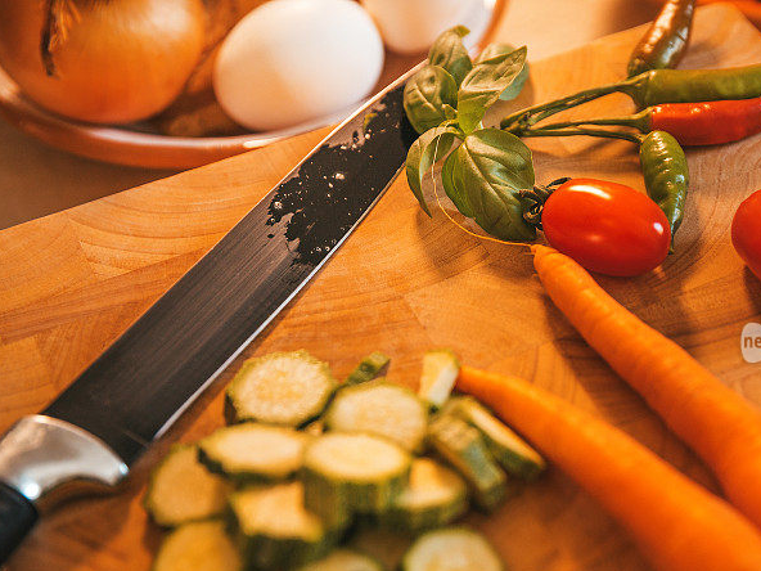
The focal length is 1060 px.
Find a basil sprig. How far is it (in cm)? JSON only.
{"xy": [463, 139], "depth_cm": 38.4}
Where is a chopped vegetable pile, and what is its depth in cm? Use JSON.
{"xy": [298, 527], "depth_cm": 28.7}
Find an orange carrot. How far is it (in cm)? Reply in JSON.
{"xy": [663, 518], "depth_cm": 29.8}
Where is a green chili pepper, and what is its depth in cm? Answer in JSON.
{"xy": [674, 88], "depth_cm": 41.3}
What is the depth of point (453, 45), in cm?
40.6
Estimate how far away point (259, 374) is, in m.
0.335
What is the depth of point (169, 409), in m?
0.335
